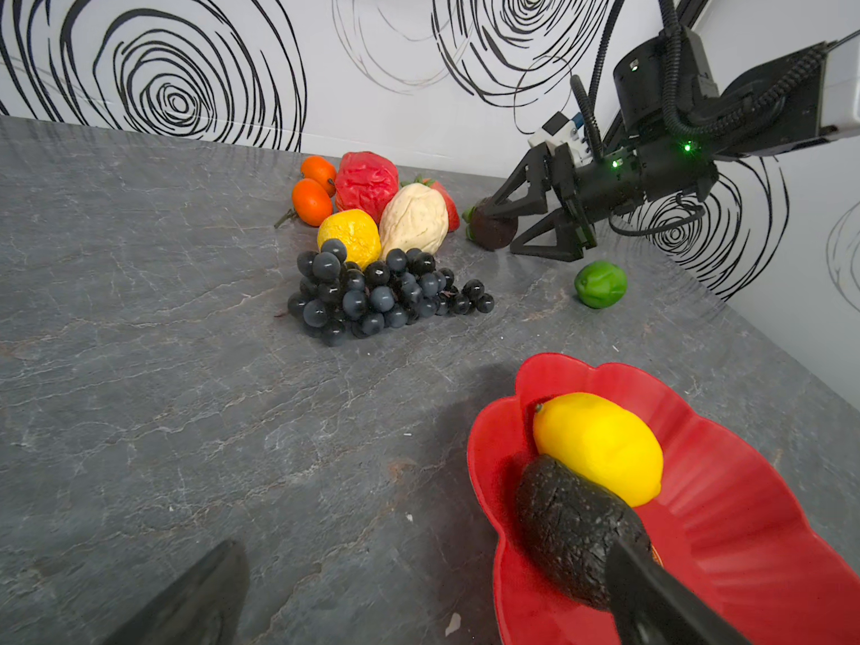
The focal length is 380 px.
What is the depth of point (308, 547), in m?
0.20
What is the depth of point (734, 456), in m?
0.28
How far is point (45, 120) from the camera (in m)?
0.38
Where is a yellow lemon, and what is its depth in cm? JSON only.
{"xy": [586, 431], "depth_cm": 23.1}
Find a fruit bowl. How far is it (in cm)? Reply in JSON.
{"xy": [736, 540], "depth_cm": 26.3}
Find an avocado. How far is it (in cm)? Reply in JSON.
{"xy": [575, 517], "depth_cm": 19.5}
